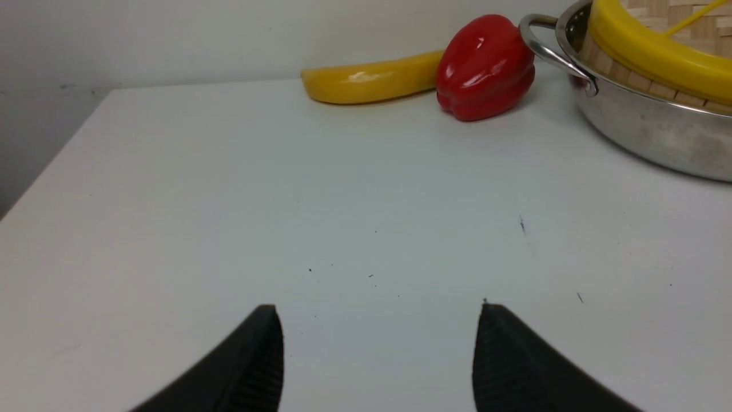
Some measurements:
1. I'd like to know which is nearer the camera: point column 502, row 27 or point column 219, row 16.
Point column 502, row 27.
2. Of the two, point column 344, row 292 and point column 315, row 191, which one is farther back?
Point column 315, row 191.
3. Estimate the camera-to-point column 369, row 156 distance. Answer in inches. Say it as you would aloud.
Seventeen inches.
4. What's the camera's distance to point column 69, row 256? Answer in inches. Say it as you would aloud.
Fourteen inches.
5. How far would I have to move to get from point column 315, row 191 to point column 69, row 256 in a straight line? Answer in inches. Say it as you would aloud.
Seven inches.
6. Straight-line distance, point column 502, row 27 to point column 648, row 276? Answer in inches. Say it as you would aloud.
Nine inches.
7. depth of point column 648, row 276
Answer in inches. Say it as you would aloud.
Thirteen inches.
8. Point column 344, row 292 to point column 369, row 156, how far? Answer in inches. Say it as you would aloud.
Six inches.
